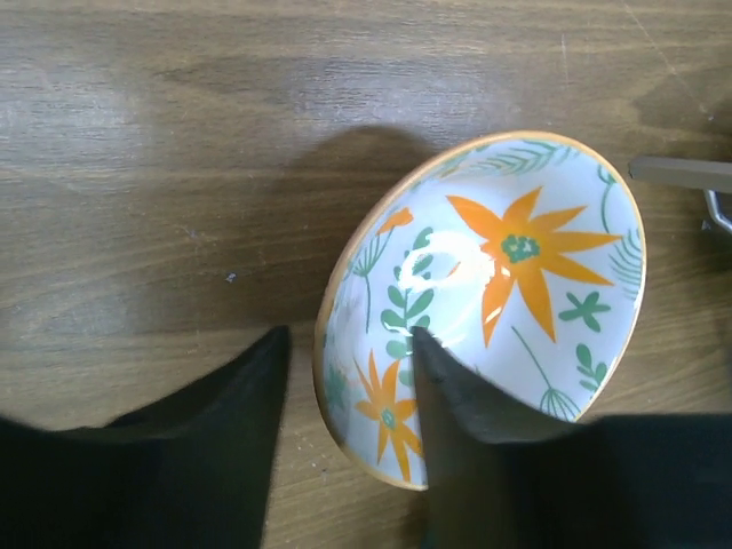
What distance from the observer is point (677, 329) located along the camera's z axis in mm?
265

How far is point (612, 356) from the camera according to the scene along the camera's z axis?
0.541 ft

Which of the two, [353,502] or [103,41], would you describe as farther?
[353,502]

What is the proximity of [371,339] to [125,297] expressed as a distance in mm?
87

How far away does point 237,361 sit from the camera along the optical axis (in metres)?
0.110

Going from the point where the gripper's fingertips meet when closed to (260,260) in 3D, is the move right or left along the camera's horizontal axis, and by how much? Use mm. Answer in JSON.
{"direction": "left", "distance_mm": 33}

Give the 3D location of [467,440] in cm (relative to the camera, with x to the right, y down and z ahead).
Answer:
(1.4, 2.3, 6.5)

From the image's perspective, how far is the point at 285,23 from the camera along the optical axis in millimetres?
137

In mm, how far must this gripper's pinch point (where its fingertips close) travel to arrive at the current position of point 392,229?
41

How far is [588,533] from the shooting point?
3.7 cm

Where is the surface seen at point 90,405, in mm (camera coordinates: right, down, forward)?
(-98, 44, 157)

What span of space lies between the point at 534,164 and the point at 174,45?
11.1 cm

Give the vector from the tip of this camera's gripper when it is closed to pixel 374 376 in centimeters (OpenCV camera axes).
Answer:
(0.8, 1.7, 1.8)

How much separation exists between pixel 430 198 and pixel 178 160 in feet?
0.275

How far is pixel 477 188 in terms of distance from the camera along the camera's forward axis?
155mm

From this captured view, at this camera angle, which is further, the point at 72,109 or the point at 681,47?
the point at 681,47

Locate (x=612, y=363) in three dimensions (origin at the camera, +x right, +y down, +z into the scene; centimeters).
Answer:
(9.0, 3.1, 16.5)

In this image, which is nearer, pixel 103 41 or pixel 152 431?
pixel 152 431

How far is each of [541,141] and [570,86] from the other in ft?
0.270

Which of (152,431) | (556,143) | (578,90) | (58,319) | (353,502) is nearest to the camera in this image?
(152,431)

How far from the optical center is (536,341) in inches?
7.17

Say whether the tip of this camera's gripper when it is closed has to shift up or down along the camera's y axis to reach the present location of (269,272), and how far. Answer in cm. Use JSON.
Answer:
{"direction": "up", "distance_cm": 2.1}

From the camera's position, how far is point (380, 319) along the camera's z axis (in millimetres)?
174

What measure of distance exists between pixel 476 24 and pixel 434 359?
123 mm

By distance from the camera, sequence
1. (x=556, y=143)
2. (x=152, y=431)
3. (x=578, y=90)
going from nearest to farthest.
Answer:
(x=152, y=431) → (x=556, y=143) → (x=578, y=90)

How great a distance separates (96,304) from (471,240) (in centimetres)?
13.5

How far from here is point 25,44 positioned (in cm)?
11.8
